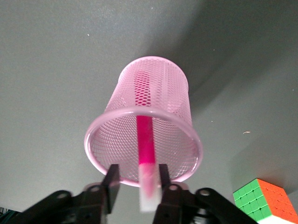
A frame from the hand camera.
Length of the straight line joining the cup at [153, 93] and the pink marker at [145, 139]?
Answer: 40 millimeters
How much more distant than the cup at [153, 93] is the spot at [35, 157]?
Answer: 185 millimeters
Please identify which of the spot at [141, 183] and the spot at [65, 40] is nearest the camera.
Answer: the spot at [141, 183]
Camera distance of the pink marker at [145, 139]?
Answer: 150 millimeters
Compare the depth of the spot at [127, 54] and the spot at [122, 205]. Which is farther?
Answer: the spot at [122, 205]
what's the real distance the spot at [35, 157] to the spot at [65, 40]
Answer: 234 millimeters
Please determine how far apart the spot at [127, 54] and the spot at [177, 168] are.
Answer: 124 millimeters
